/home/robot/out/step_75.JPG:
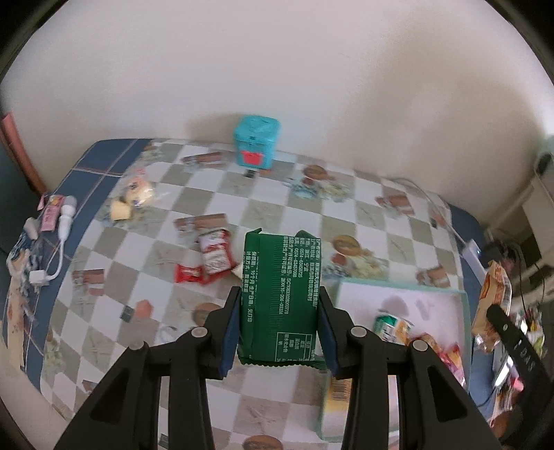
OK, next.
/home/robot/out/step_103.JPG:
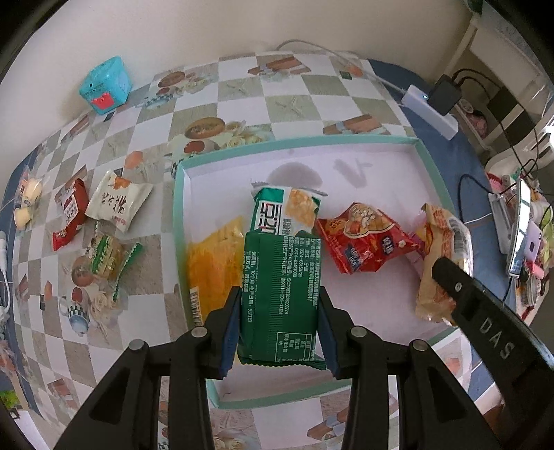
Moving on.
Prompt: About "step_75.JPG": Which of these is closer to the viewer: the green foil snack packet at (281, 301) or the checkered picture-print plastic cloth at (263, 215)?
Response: green foil snack packet

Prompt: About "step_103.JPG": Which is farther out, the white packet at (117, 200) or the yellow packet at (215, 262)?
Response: white packet

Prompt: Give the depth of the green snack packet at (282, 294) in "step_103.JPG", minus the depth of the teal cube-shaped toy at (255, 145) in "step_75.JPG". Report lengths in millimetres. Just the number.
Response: -255

